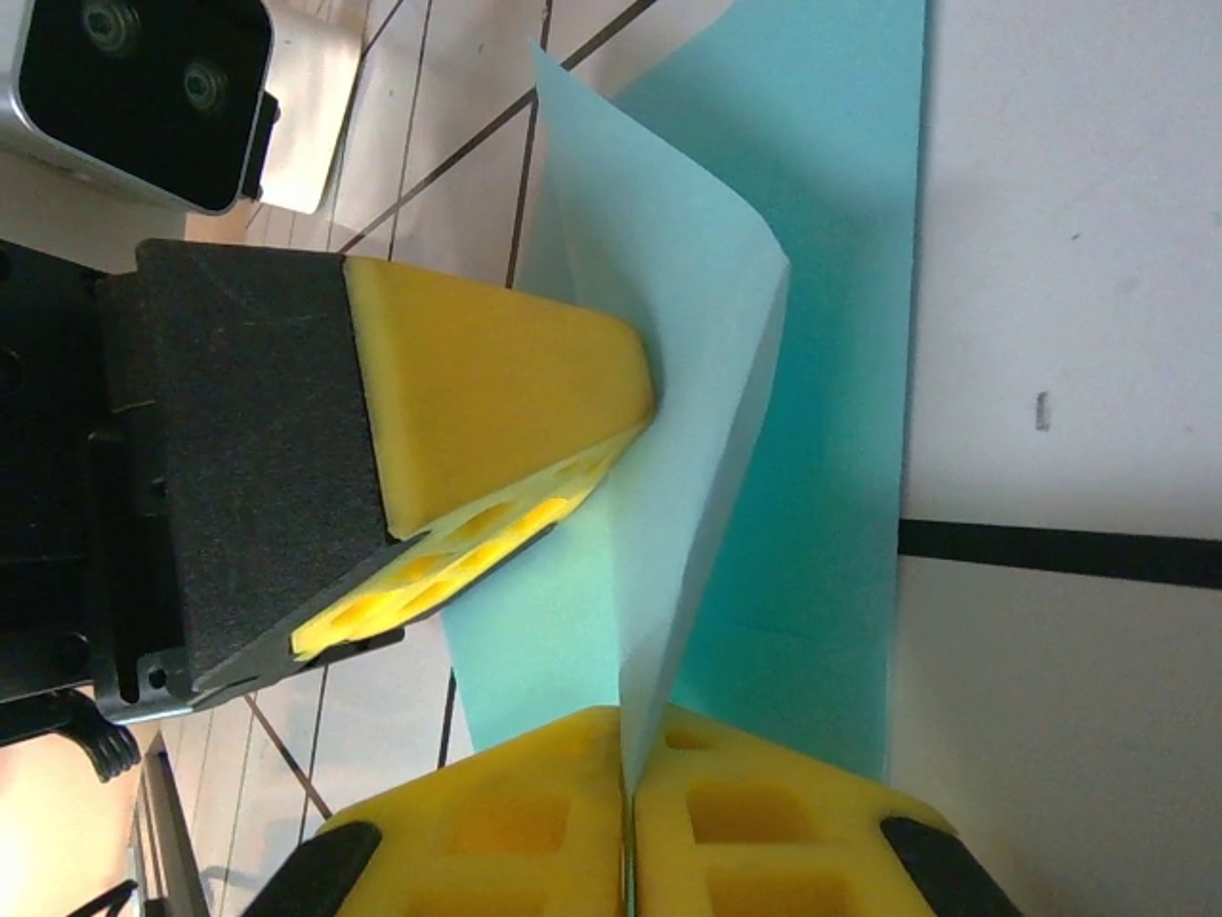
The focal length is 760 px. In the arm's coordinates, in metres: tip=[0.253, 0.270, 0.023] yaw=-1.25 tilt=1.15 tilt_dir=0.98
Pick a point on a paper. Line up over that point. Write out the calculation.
Paper: pixel (821, 287)
Where the gripper would land: (720, 742)
Offset right in the image: about 0.027 m
Offset up in the image: about 0.055 m
Image right, in the arm's axes = (cos(yaw), sin(yaw)) = (cos(-1.25), sin(-1.25)) = (0.315, -0.949)
Image up, in the arm's axes = (-sin(yaw), cos(yaw)) = (0.949, 0.315)
Move = offset right * image right + offset up * image up = 0.027 * (0.315, -0.949) + 0.055 * (0.949, 0.315) = (0.061, -0.008) m
Target = tip + move = (0.253, 0.270) + (0.061, -0.008) = (0.314, 0.262) m
Length of the move = sqrt(0.061^2 + (-0.008)^2) = 0.062 m
Already lined up (within 0.02 m)? 0.062 >= 0.02, so no
